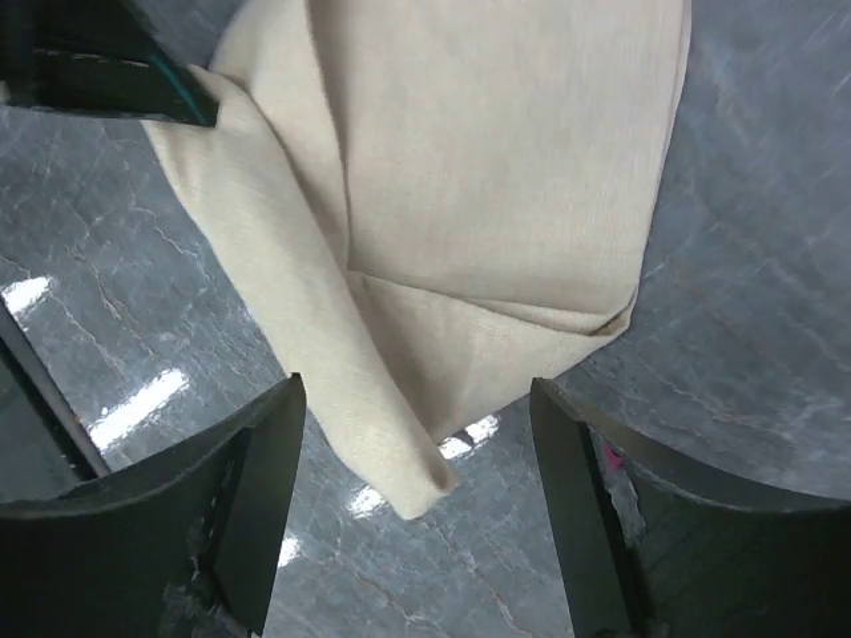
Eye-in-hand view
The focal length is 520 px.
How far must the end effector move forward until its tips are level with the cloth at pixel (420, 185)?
About 0.131 m.

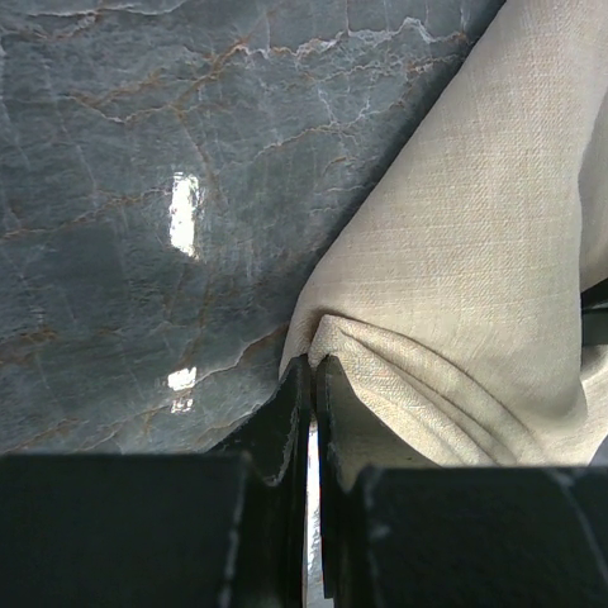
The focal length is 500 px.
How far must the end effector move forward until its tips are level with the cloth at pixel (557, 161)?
About 0.055 m.

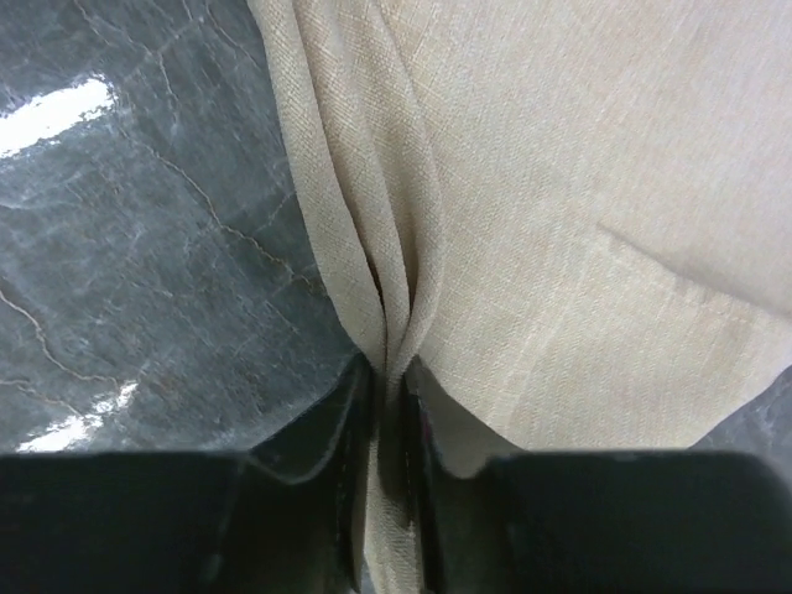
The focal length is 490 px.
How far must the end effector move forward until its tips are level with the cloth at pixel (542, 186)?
About 0.052 m.

